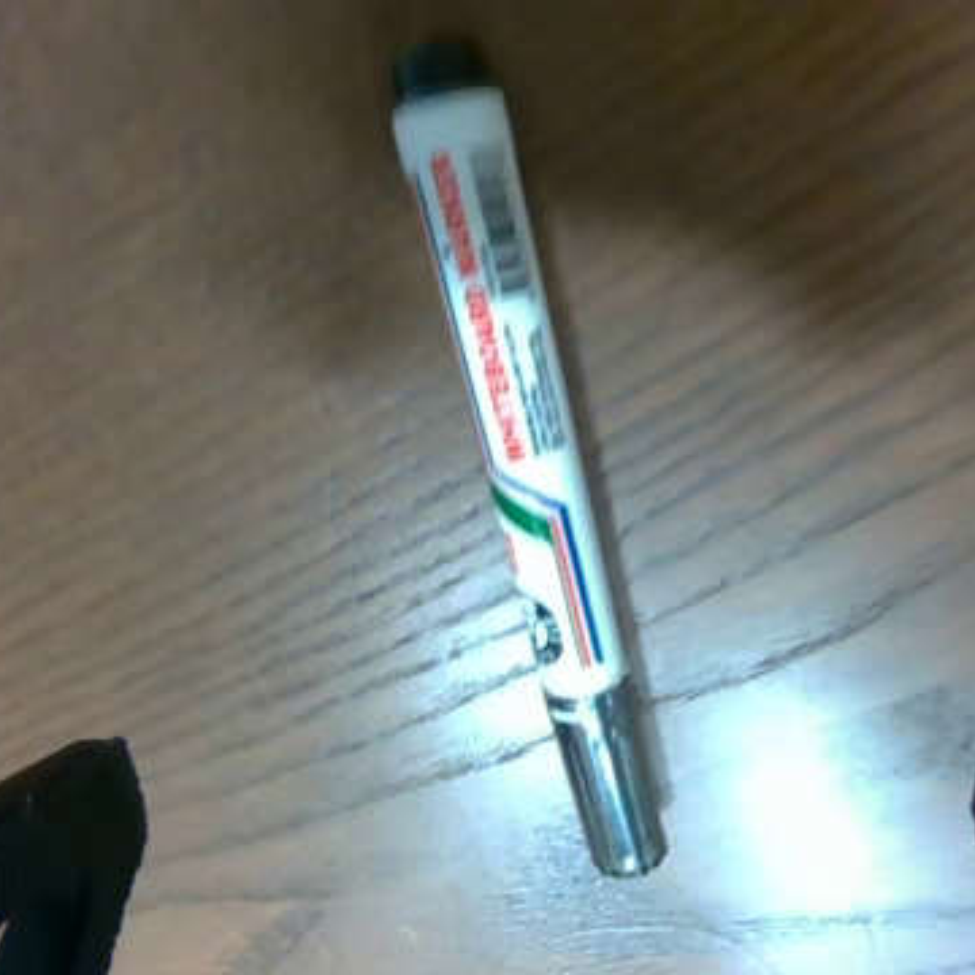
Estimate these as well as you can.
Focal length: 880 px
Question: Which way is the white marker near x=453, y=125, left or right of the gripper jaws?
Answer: left

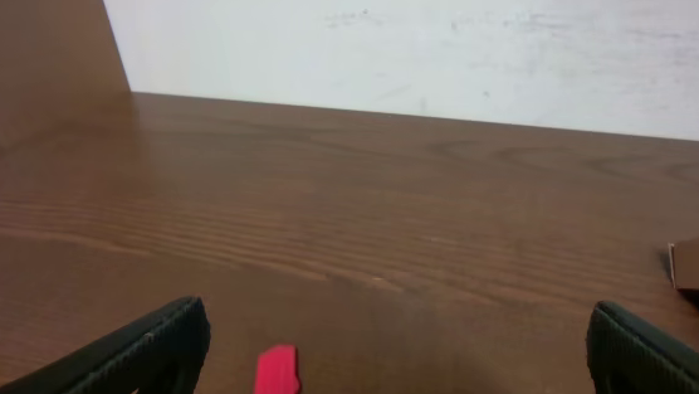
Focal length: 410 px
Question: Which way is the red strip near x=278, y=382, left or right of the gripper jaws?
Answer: left

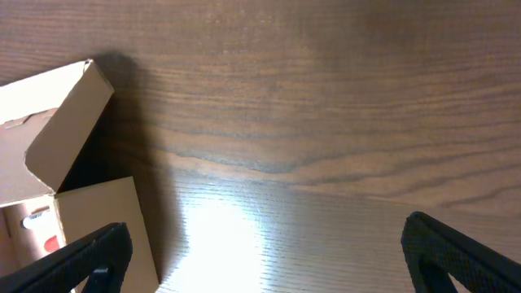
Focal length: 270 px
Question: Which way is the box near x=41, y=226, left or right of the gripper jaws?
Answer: left

